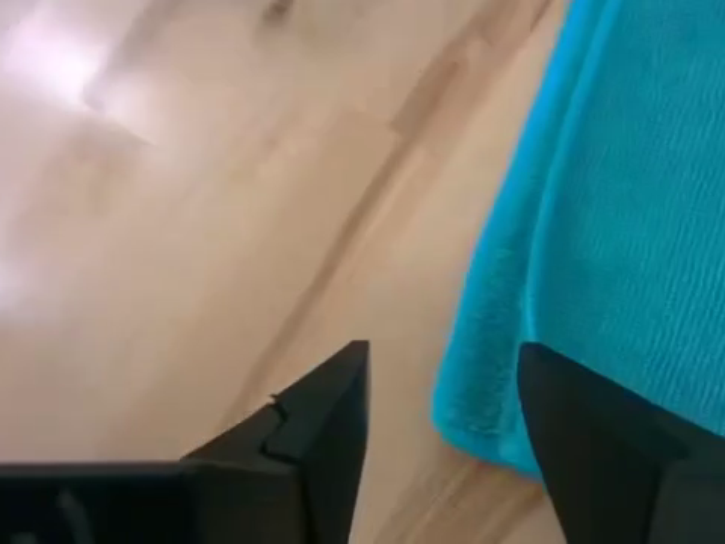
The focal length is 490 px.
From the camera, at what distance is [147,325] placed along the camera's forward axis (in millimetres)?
158

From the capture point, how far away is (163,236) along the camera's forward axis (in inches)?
6.43

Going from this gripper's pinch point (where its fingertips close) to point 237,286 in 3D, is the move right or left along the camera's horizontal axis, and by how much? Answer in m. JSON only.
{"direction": "left", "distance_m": 0.057}

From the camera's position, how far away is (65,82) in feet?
0.60

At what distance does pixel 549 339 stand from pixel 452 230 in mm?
41

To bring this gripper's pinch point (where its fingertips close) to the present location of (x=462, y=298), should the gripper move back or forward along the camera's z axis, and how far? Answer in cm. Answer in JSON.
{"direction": "forward", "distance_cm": 3.0}

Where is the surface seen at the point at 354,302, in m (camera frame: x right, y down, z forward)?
(-0.002, 0.009, 0.146)

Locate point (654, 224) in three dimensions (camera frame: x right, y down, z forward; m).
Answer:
(0.081, -0.013, 0.129)

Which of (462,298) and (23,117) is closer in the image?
(462,298)

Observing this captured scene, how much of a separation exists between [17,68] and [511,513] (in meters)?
0.23

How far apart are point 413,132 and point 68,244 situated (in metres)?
0.12

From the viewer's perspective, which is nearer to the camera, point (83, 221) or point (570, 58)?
point (570, 58)

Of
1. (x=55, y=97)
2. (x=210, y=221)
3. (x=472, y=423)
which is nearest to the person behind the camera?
(x=472, y=423)

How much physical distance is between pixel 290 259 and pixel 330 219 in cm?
1.7

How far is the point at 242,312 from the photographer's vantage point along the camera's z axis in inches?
6.01

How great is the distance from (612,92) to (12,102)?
0.21 metres

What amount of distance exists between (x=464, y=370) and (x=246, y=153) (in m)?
0.10

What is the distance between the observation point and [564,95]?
142mm

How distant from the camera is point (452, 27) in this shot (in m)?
0.16

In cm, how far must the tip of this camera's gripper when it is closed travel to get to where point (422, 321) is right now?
3.3

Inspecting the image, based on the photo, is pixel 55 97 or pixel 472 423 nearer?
pixel 472 423

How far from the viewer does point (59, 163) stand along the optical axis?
0.18 m

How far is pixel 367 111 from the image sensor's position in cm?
15.7

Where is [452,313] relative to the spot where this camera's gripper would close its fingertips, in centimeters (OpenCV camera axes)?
(0.7, -0.8, 3.1)

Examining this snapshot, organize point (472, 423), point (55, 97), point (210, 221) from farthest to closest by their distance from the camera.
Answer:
point (55, 97) → point (210, 221) → point (472, 423)

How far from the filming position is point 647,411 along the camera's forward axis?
0.223ft

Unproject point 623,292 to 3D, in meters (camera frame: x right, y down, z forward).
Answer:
(0.071, 0.006, 0.128)
